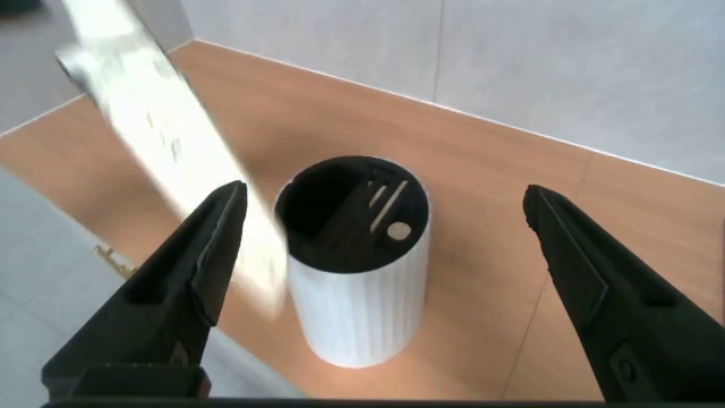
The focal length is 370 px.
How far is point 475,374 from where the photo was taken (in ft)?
1.399

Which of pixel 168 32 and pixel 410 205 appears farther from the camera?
pixel 168 32

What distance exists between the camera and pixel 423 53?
2.485 feet

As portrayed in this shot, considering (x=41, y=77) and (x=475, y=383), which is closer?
(x=475, y=383)

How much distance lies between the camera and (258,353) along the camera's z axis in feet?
1.539

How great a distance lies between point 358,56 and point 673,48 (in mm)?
574

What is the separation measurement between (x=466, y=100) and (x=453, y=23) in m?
0.159

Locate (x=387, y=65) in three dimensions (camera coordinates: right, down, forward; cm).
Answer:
(6.1, -30.7, 82.6)

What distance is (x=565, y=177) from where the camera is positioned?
0.633 m

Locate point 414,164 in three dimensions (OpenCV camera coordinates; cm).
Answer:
(9.8, -6.9, 67.9)

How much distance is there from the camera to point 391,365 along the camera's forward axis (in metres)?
0.443

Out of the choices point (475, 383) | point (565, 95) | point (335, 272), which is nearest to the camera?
point (335, 272)

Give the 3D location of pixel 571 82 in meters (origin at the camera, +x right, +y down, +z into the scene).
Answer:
(0.363, -0.207, 0.632)

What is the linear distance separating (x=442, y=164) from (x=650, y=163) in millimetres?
363

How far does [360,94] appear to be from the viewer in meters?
0.865

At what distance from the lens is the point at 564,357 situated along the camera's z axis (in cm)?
43.1

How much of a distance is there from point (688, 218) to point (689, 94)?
186mm

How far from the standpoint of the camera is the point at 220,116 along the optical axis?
0.859m

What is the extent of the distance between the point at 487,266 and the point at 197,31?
107.7cm

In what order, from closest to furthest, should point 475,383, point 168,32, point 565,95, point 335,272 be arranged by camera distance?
point 335,272 < point 475,383 < point 565,95 < point 168,32

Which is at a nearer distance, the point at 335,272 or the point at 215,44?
the point at 335,272

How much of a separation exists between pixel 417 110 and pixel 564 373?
56.3cm

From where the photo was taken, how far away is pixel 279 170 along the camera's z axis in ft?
2.334
